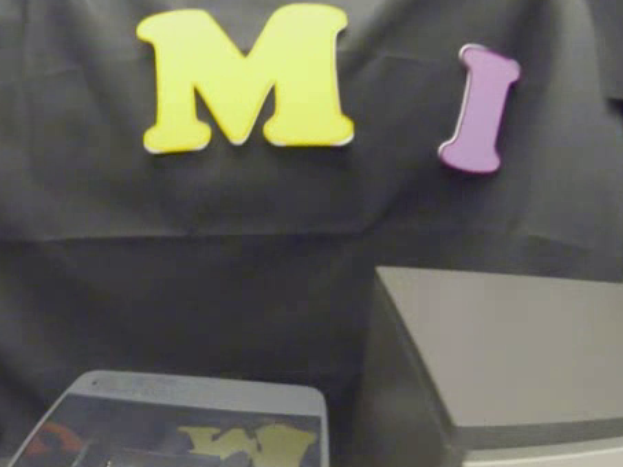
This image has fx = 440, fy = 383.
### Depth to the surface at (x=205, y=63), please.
approx. 31.2 centimeters

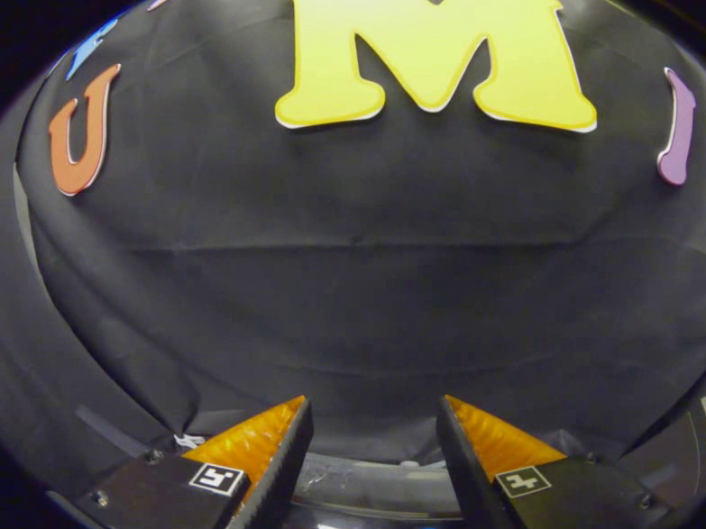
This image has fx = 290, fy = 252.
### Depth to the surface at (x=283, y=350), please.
approx. 45.2 centimeters

